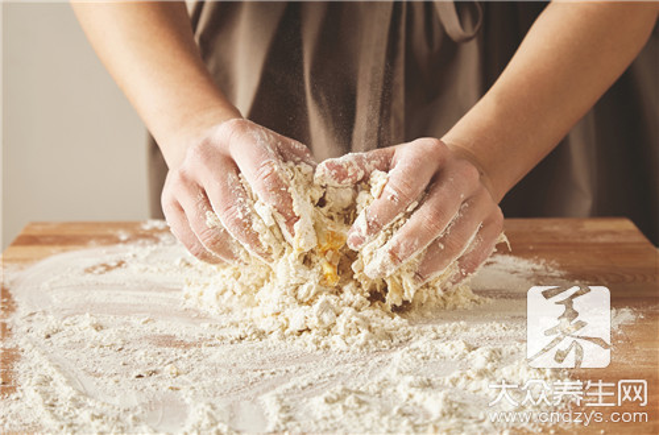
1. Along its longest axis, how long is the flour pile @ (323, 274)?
8.3 in.
